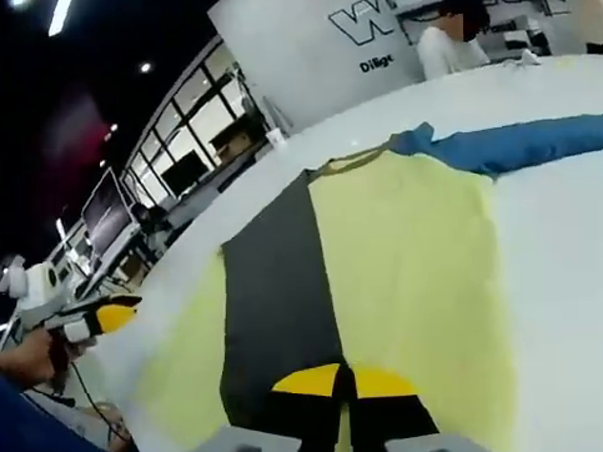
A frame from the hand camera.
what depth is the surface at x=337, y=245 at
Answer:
9.4 inches
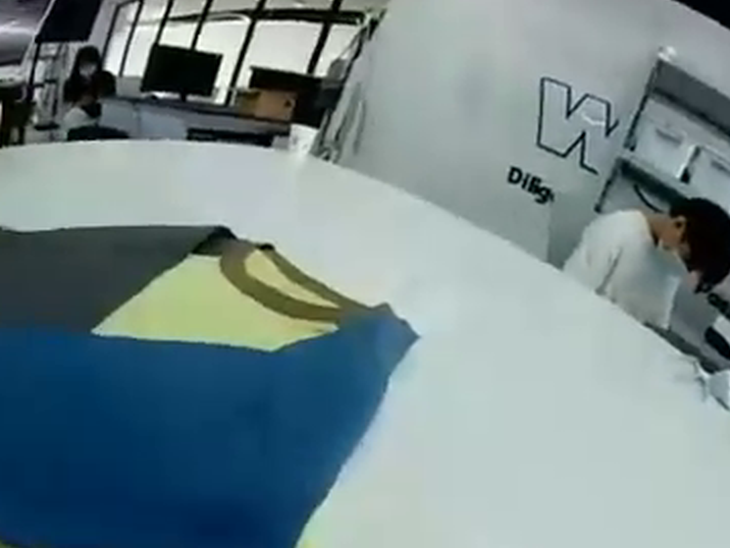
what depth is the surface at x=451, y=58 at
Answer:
98.9 inches
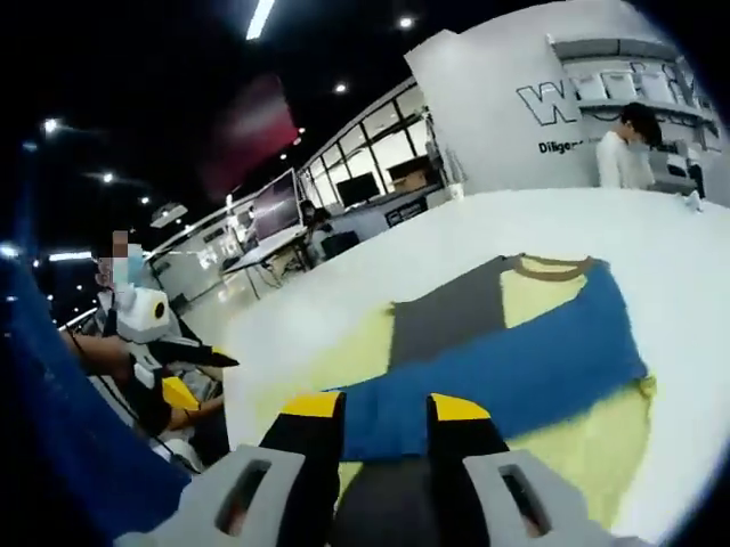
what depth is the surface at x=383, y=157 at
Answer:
163.9 inches
